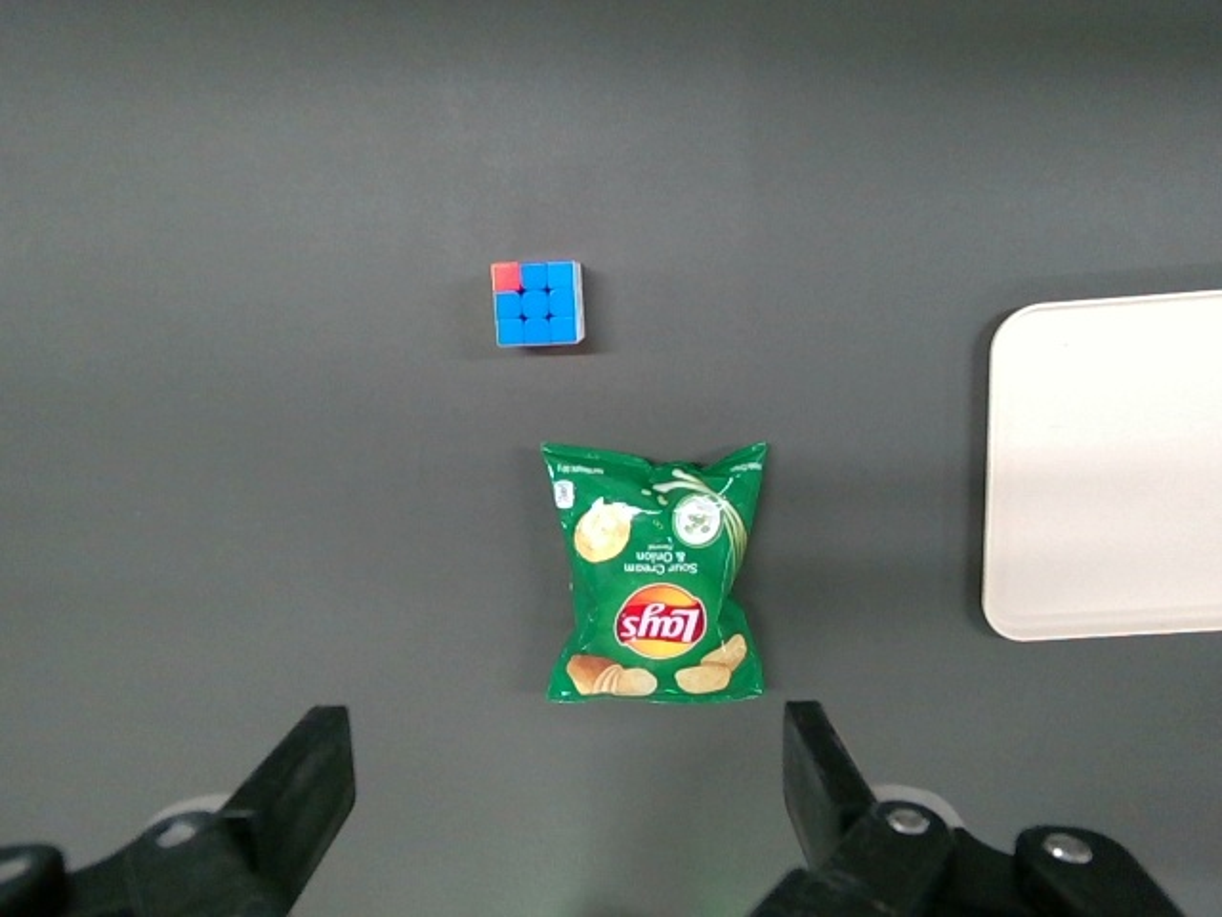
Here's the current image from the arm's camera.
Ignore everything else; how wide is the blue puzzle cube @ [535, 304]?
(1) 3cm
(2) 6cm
(2) 6cm

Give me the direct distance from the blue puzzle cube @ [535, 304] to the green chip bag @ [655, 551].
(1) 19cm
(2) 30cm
(1) 19cm

